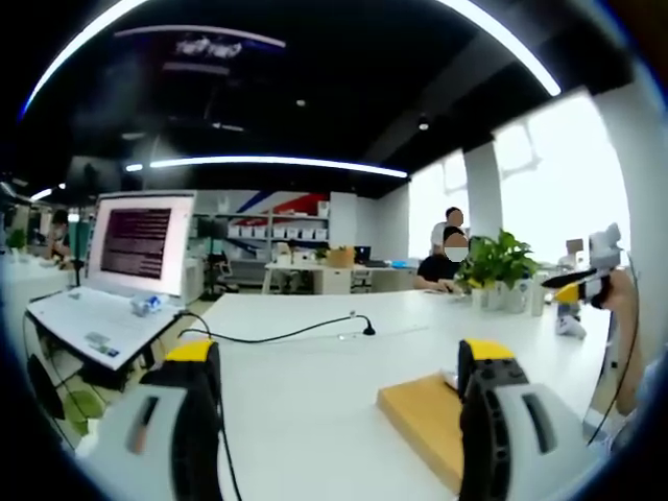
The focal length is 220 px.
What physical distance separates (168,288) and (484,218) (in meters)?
3.18

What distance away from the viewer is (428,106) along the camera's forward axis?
7.523 ft

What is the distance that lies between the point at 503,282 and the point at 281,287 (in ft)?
12.33

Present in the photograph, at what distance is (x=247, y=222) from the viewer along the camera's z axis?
16.184ft

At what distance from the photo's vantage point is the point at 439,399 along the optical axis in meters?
0.24

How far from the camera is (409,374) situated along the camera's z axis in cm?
37.1

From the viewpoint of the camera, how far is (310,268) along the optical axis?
9.849 ft

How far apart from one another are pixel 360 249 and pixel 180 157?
156.55 inches

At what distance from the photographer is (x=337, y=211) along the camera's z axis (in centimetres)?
541.1

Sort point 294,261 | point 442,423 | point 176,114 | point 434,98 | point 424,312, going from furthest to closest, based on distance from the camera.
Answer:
point 294,261
point 434,98
point 424,312
point 176,114
point 442,423

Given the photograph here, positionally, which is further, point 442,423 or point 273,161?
point 273,161

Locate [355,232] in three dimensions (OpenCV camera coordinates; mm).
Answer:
(368, -397, 5478)

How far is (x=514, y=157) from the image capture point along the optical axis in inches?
76.49

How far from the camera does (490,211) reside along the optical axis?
2.39 metres

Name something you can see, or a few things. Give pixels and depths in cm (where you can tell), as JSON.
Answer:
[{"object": "table", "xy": [313, 397], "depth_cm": 29.8}, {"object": "laptop", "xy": [115, 287]}, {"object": "small board", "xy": [428, 415], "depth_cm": 20.7}, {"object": "black cable", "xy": [282, 336]}]

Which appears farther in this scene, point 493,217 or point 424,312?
point 493,217

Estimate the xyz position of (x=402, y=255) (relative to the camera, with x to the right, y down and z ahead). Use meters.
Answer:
(1.341, 0.156, 4.626)

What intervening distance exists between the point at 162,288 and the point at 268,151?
4.01 metres
